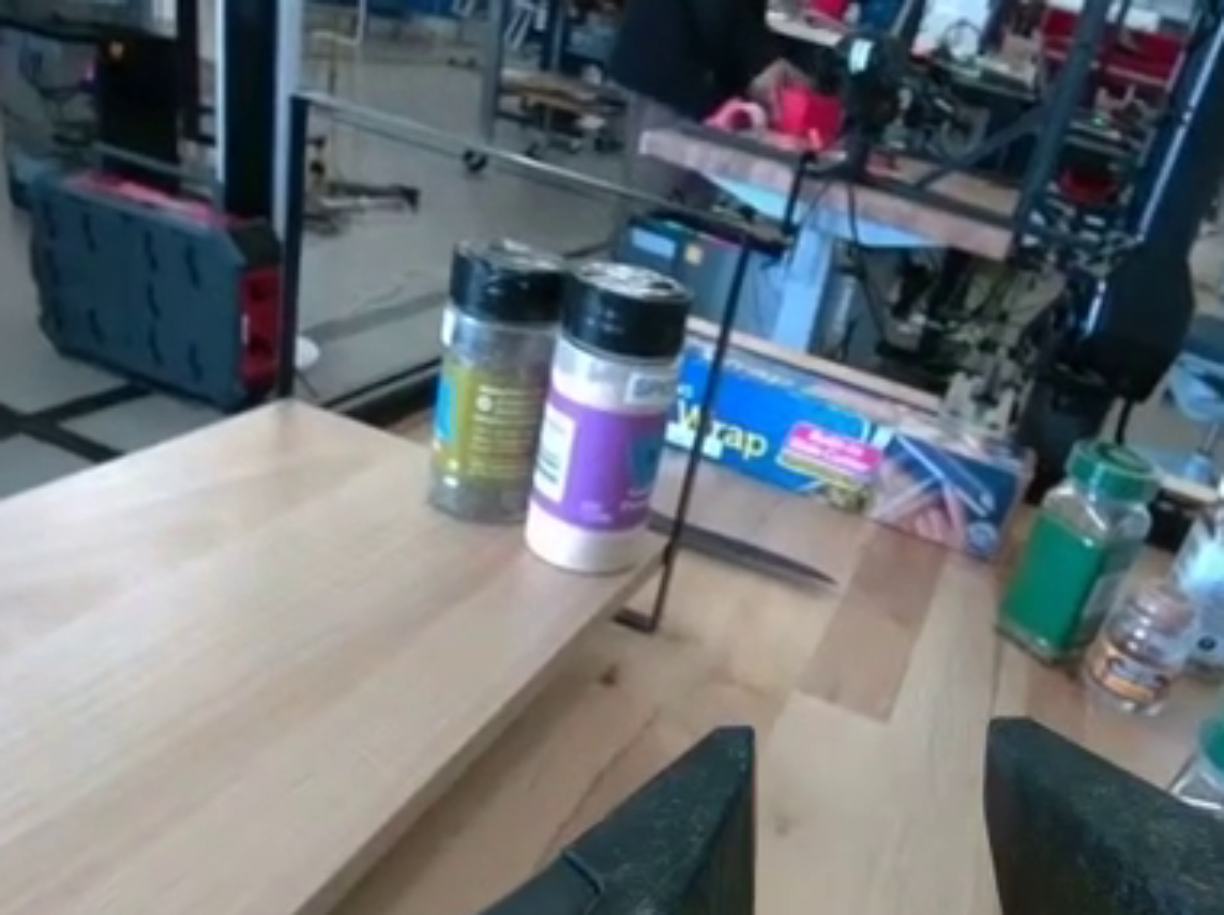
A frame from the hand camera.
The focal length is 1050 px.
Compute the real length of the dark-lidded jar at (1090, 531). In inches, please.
4.3 in
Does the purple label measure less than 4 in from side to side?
yes
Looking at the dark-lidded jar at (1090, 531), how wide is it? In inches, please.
1.9 in
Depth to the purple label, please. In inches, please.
15.2 in
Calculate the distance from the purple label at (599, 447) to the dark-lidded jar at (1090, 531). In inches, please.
9.5 in
